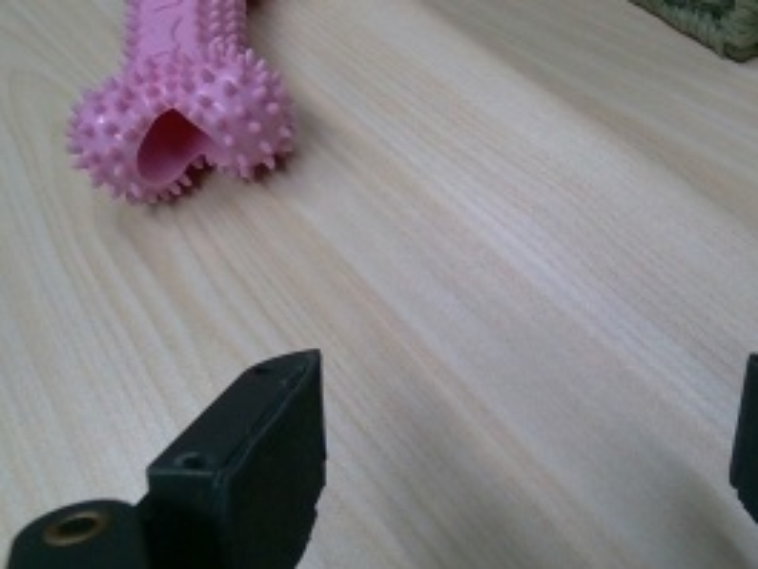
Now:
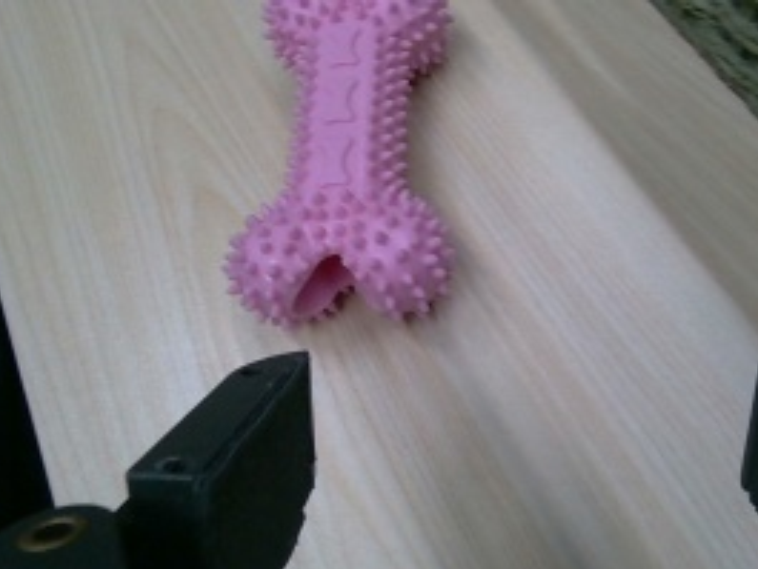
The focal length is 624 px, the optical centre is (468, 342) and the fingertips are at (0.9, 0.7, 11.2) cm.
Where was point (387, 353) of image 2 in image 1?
[245, 211]
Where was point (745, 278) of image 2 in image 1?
[573, 83]
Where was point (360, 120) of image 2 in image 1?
[187, 1]
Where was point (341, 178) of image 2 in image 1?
[171, 45]
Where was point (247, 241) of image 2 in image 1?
[83, 109]
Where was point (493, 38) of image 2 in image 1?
out of view
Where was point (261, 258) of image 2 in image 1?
[95, 118]
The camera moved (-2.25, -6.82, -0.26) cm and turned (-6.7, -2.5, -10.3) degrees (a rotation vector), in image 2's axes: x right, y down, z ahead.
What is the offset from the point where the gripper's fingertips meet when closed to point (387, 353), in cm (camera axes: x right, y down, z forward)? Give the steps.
In image 1: (245, 211)
Lens distortion: small
Corrected for the turn = (245, 211) rotated by (6.7, 2.5, 10.3) degrees = (302, 99)
Shift in y = 99 - 353 = -254 px
Pixels from centre = 99 - 342 = -243 px
Depth = (focal length * move down - pixels from centre * move ahead) / shift = (624 * (-6.82) - (-243) * (-0.26)) / (-254) = (-4255.68 - 63.18) / (-254) = -4318.86 / (-254) = 17.0 cm
Right of the camera = (x - centre x) * depth / focal length = (387 - 468) * 17.0 / 624 = -2.2 cm
Down from the camera = (y - centre y) * depth / focal length = (353 - 342) * 17.0 / 624 = 0.3 cm
Offset = (right, down, depth) - fingertips = (-2.2, 0.3, 17.0) - (0.9, 0.7, 11.2) = (-3.1, -0.4, 5.8) cm
Between the fingers? no
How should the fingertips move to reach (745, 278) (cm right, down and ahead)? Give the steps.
In image 1: (573, 83)
Lens distortion: small
Corrected for the turn = (573, 83) rotated by (6.7, 2.5, 10.3) degrees = (663, 18)
Shift in y = 18 - 278 = -260 px
Pixels from centre = 18 - 342 = -324 px
Depth = (focal length * move down - pixels from centre * move ahead) / shift = (624 * (-6.82) - (-324) * (-0.26)) / (-260) = (-4255.68 - 84.24) / (-260) = -4339.92 / (-260) = 16.7 cm
Right of the camera = (x - centre x) * depth / focal length = (745 - 468) * 16.7 / 624 = 7.4 cm
Down from the camera = (y - centre y) * depth / focal length = (278 - 342) * 16.7 / 624 = -1.7 cm
Offset = (right, down, depth) - fingertips = (7.4, -1.7, 16.7) - (0.9, 0.7, 11.2) = (6.5, -2.4, 5.5) cm
Between the fingers? no
